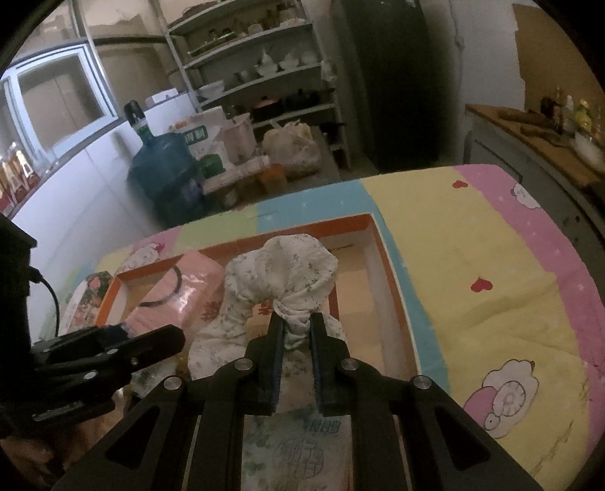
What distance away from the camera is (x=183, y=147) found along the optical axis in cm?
77.2

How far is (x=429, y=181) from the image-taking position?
0.761 feet

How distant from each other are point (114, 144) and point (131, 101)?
19.3 cm

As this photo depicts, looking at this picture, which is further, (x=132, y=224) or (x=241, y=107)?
(x=241, y=107)

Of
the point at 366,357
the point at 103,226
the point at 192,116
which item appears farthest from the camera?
the point at 192,116

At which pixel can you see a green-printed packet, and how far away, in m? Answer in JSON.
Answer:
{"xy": [299, 450], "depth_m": 0.084}

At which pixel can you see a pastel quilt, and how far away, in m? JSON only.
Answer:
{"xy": [473, 234], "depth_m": 0.166}

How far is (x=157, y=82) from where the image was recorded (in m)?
1.11

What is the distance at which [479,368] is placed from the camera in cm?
10.0

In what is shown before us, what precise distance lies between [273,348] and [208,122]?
122.2 cm

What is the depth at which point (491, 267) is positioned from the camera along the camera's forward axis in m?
0.14

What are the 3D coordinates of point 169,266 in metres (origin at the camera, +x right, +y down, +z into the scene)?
(-0.133, 0.009, 0.217)

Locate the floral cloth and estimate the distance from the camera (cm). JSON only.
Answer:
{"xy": [280, 280], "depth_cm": 11.8}

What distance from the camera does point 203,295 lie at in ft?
0.55

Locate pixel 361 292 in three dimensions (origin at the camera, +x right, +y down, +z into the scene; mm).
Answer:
(46, 24, 164)

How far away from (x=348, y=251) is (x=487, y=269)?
0.12 metres

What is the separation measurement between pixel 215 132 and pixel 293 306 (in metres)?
1.19

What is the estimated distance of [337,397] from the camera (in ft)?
0.22

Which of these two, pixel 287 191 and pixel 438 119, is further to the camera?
pixel 438 119

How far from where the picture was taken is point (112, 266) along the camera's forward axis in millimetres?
325
